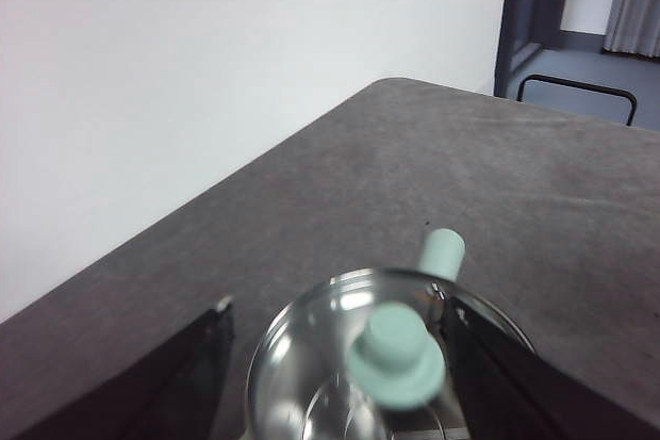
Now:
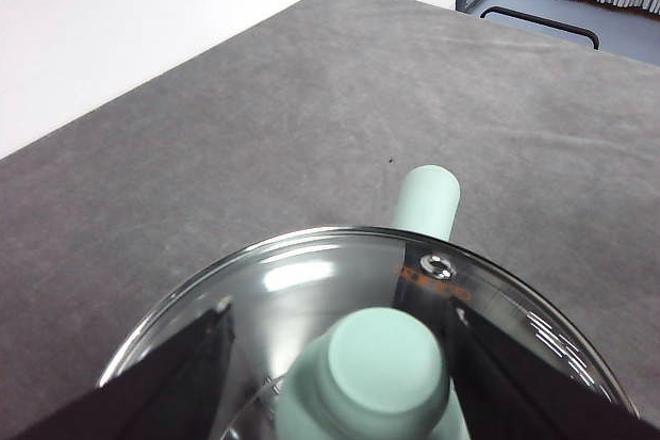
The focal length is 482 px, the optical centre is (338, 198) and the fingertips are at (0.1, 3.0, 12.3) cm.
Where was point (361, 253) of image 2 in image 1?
[394, 285]
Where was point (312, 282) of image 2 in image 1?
[365, 304]
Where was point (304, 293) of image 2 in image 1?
[360, 310]
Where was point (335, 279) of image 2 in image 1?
[379, 301]
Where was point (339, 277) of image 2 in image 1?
[381, 299]
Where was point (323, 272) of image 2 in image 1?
[371, 298]
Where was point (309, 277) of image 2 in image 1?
[363, 302]
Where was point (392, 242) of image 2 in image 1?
[411, 278]
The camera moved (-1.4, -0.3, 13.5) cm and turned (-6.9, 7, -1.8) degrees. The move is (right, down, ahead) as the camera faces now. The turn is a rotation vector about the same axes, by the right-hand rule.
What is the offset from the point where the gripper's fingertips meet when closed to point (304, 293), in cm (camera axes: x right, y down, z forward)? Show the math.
Match in image 1: (360, 310)
Lens distortion: small
Without the rotation = (360, 310) rotated by (6.9, -7, 1.8) degrees = (299, 250)
Disparity in y = 250 - 293 = -43 px
Pixels from centre = 250 - 198 = 52 px
Depth = (focal length * move down - pixels from centre * move ahead) / disparity = (482 * (-0.3) - 52 * 13.5) / (-43) = (-144.6 - 702) / (-43) = -846.6 / (-43) = 19.7 cm
Right of the camera = (x - centre x) * depth / focal length = (304 - 338) * 19.7 / 482 = -1.4 cm
Down from the camera = (y - centre y) * depth / focal length = (293 - 198) * 19.7 / 482 = 3.9 cm
Offset = (right, down, depth) - fingertips = (-1.4, 3.9, 19.7) - (0.1, 3.0, 12.3) = (-1.5, 0.9, 7.4) cm
Between the fingers? no
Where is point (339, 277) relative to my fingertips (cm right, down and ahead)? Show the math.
Match in image 1: (381, 299)
Lens distortion: small
Without the rotation = (381, 299) rotated by (6.9, -7, 1.8) degrees = (319, 240)
Disparity in y = 240 - 277 = -37 px
Pixels from centre = 240 - 198 = 42 px
Depth = (focal length * move down - pixels from centre * move ahead) / disparity = (482 * (-0.3) - 42 * 13.5) / (-37) = (-144.6 - 567) / (-37) = -711.6 / (-37) = 19.2 cm
Right of the camera = (x - centre x) * depth / focal length = (339 - 338) * 19.2 / 482 = 0.0 cm
Down from the camera = (y - centre y) * depth / focal length = (277 - 198) * 19.2 / 482 = 3.1 cm
Offset = (right, down, depth) - fingertips = (0.0, 3.1, 19.2) - (0.1, 3.0, 12.3) = (-0.1, 0.1, 6.9) cm
Between the fingers? no
